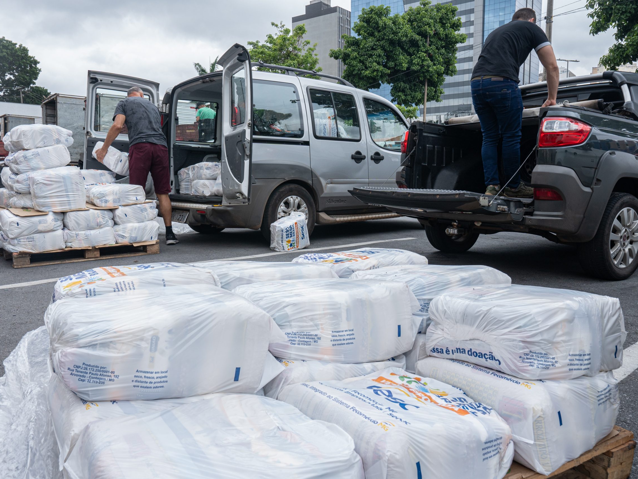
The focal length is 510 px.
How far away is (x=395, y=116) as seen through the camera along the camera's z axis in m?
7.64

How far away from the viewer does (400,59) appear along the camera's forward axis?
24938 mm

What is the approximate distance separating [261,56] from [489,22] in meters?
62.3

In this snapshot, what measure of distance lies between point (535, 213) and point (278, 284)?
9.25ft

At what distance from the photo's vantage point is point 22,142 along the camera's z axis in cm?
539

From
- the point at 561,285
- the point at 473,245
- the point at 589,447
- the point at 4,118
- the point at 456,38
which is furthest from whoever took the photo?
the point at 456,38

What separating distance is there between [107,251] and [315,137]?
112 inches

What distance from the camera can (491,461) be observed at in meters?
1.40

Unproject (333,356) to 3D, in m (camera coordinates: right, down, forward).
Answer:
(0.05, 0.41, 1.81)

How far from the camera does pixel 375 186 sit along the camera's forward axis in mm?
7288

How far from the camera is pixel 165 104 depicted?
743cm

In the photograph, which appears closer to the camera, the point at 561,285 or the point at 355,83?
the point at 561,285

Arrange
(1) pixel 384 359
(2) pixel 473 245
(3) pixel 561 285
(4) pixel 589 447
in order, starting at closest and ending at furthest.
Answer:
(4) pixel 589 447
(1) pixel 384 359
(3) pixel 561 285
(2) pixel 473 245

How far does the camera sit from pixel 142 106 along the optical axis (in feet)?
21.3

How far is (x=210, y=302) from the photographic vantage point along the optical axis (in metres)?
1.59

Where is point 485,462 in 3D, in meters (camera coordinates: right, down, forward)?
(0.45, 0.60, 1.38)

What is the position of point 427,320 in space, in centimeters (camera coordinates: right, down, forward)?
(44, 33, 210)

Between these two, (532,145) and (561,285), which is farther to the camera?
(532,145)

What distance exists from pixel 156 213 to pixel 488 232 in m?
3.77

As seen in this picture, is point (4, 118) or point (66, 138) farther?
point (4, 118)

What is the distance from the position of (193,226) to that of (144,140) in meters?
1.40

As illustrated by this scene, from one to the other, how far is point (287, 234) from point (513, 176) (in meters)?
2.62

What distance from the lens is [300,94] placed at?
21.0 feet
